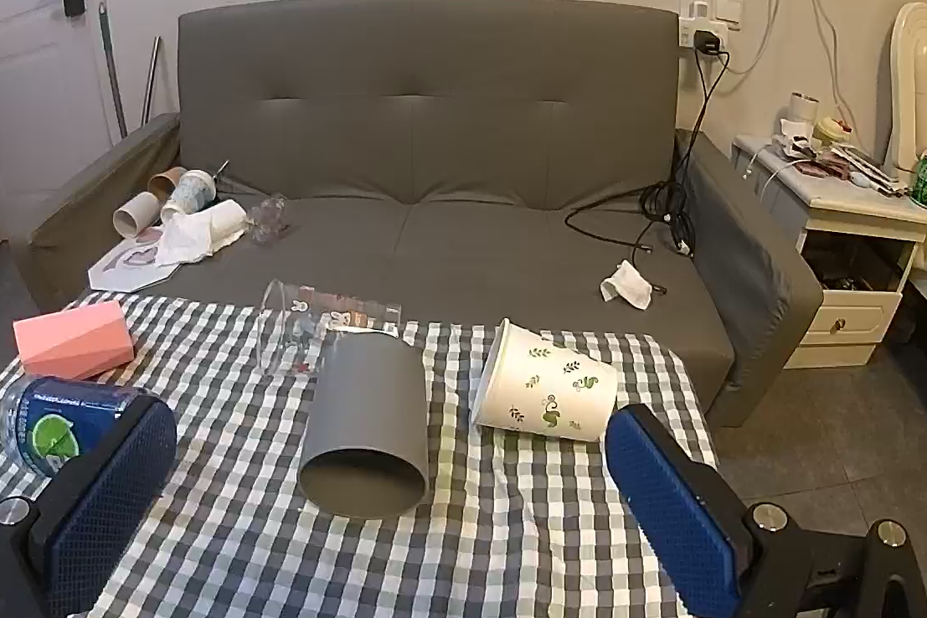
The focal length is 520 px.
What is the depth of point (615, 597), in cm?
21.5
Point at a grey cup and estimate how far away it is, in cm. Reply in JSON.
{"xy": [366, 429], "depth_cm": 25.4}
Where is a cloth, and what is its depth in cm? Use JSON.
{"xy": [193, 227], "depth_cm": 95.4}
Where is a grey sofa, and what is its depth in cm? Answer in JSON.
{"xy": [436, 159], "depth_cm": 108.6}
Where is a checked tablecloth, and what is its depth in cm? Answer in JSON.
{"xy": [393, 612], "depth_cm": 22.0}
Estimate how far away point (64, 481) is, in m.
0.068
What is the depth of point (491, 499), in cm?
28.2
